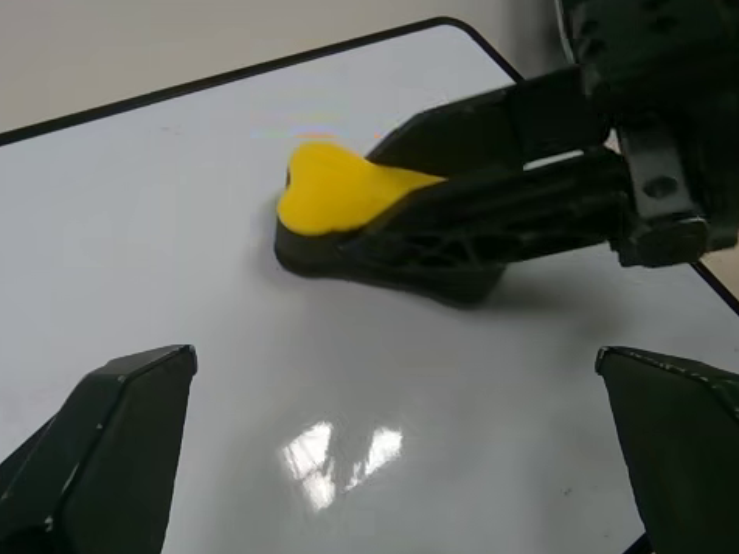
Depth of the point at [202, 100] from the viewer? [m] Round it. 0.21 m
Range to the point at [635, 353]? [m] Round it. 0.10 m
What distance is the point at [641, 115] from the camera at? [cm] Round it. 14 cm
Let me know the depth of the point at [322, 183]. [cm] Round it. 18 cm
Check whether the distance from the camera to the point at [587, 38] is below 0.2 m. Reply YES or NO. YES
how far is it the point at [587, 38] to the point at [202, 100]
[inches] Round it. 5 in
